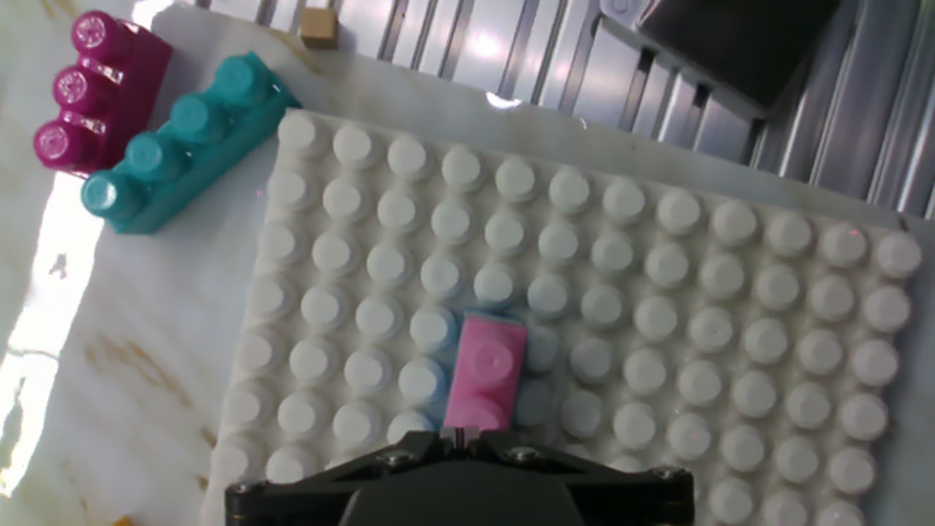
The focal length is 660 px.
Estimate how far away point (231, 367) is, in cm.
41.6
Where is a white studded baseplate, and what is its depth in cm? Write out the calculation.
Location: (712, 306)
Edge pixels: (247, 315), (870, 441)
Apparent span = √((870 - 247)² + (441 - 315)²) = 636 px
Physical span ≈ 36.5 cm
Distance = focal length · physical span / apparent span = 660 · 36.5 / 636 = 37.9 cm
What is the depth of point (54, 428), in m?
0.414
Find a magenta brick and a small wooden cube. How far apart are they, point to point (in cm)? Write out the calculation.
Magenta brick: at (105, 88), depth ≈ 37.4 cm
Small wooden cube: at (326, 24), depth ≈ 40.4 cm
Difference across the image ≈ 12.7 cm
Depth difference = 40.4 - 37.4 = 3.0 cm
Distance = √(difference across the image² + depth difference²) = √(12.7² + 3.0²) = 13.0 cm
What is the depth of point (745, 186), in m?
0.423
